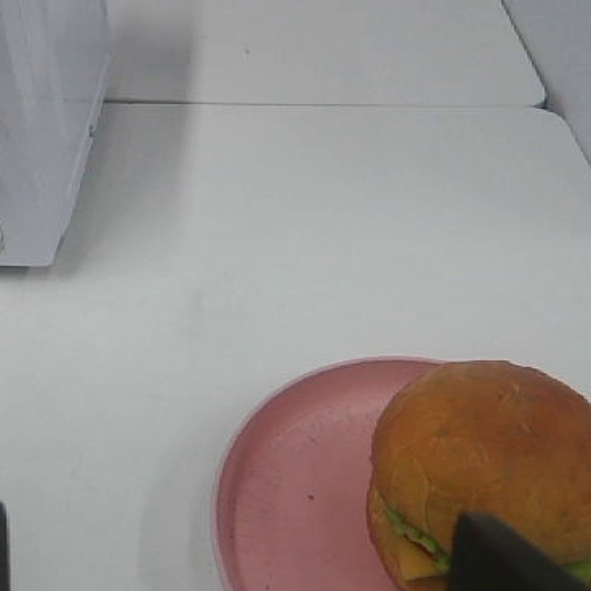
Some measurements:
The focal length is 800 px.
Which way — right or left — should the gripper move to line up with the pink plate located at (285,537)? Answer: Right
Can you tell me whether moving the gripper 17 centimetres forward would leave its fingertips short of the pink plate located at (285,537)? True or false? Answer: True
